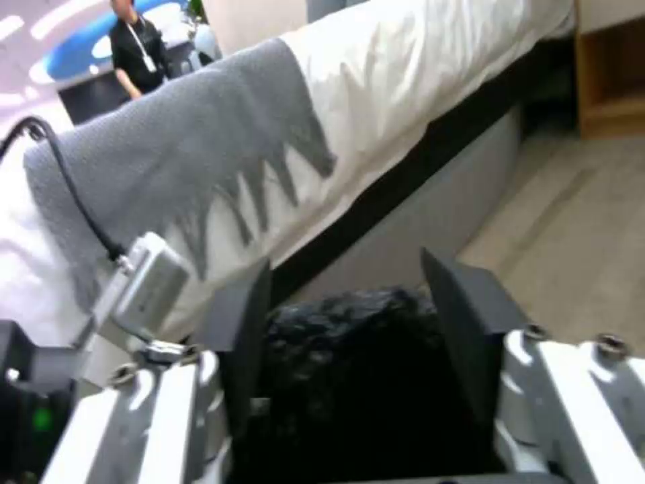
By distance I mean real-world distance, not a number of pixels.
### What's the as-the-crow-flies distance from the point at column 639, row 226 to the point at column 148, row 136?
Roughly 101.1 cm

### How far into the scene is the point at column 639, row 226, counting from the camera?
Roughly 74.1 cm

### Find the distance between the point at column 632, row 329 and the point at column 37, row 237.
Roughly 92.8 cm

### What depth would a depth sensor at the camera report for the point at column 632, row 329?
Roughly 56.5 cm

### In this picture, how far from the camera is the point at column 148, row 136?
Roughly 49.7 cm

